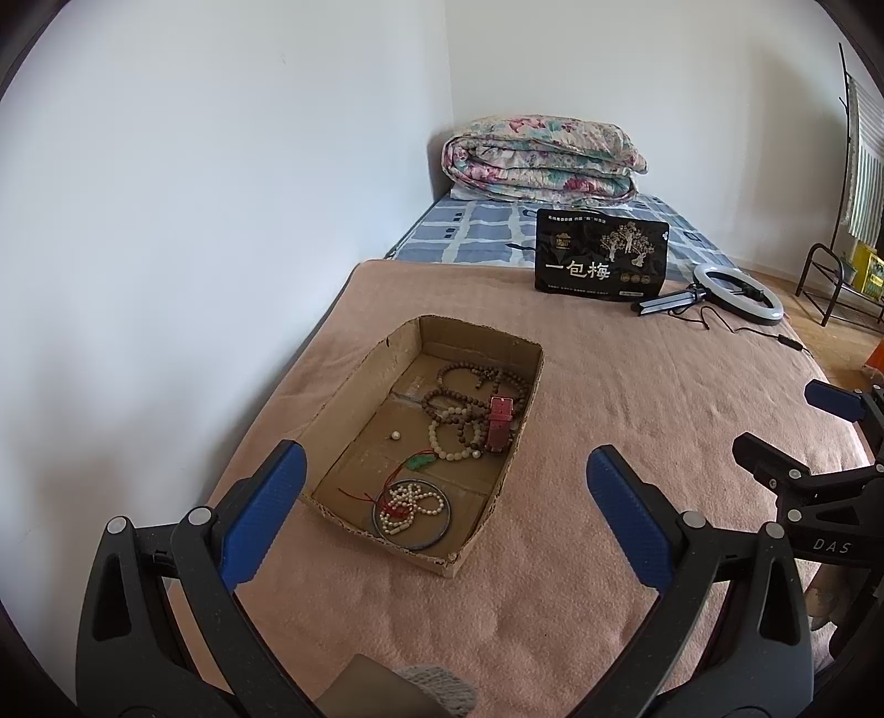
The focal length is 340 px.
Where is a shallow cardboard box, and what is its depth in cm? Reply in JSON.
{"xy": [348, 444], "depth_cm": 33.7}
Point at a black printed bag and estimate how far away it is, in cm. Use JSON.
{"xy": [600, 255], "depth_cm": 50.5}
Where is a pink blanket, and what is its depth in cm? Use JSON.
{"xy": [545, 604], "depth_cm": 20.5}
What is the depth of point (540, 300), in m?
0.550
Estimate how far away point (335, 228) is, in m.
0.562
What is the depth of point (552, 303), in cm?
54.1
